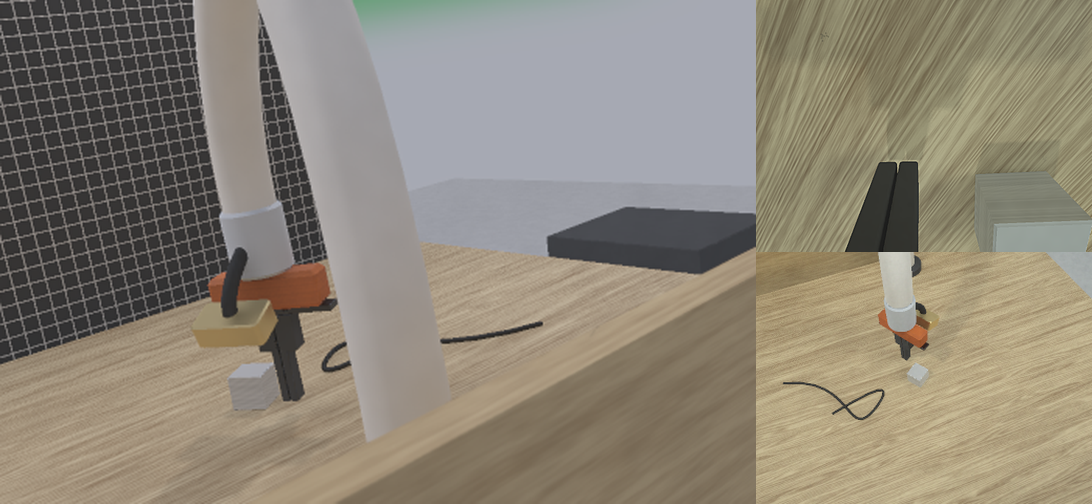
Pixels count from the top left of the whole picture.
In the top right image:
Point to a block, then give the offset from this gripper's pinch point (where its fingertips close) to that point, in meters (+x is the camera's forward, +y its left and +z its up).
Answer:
(1027, 214), offset (-0.012, -0.050, -0.011)

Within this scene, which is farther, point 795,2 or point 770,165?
point 770,165

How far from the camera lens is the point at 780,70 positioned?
9.7 centimetres

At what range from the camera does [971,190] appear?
0.380ft

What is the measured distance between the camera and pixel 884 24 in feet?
0.29

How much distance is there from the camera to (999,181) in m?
0.10

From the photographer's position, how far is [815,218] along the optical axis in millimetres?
124

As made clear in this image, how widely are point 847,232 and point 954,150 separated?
0.08m

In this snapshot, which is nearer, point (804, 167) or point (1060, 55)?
point (1060, 55)

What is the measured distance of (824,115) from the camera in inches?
4.06

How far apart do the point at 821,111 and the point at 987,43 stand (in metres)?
0.08

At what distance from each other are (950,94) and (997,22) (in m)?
0.04

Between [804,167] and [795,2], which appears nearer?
[795,2]

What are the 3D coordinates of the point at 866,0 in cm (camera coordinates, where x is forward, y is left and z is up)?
(8.7, 2.3, 5.0)

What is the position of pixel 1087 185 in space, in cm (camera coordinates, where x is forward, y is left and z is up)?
(11.4, -8.5, -3.1)

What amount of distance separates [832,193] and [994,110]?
0.09 m

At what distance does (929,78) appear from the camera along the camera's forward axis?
0.10m

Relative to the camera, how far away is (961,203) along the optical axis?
11.9 cm
